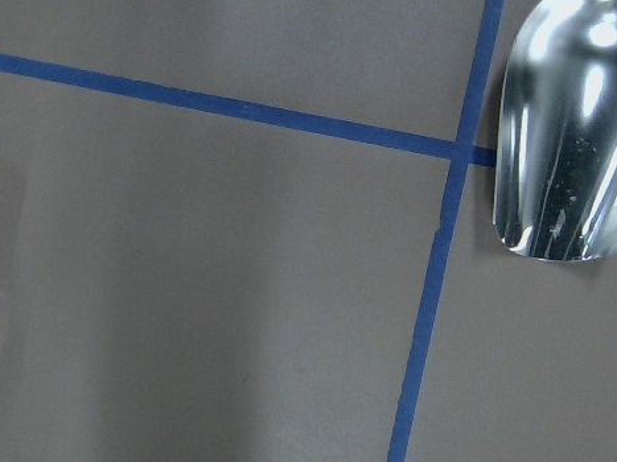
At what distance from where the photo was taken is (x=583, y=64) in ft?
1.024

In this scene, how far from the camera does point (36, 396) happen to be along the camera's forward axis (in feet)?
1.136

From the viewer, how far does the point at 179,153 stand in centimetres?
34.4

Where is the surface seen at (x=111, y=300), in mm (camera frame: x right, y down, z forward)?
(-113, 40, 346)

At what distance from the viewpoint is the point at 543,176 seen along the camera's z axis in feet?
1.059

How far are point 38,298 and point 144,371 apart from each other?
0.074m

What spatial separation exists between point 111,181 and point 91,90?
53mm

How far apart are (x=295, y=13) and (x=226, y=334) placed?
0.185 m

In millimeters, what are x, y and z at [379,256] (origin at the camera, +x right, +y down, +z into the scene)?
(40, 15, 345)

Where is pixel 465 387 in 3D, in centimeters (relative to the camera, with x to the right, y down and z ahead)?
(8.8, 8.8, 34.6)

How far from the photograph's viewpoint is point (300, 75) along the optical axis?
343 mm

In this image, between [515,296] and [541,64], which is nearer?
[541,64]

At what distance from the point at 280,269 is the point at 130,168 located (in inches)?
4.07

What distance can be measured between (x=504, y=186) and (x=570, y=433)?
0.476ft

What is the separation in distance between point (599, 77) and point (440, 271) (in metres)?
0.126

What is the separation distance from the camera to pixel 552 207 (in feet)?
1.066

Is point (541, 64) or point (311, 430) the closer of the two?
point (541, 64)

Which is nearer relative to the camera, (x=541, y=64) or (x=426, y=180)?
(x=541, y=64)

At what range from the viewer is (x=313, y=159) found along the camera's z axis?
0.344 metres

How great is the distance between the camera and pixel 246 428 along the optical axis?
1.138 ft

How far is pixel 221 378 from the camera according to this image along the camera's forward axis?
34.6 centimetres
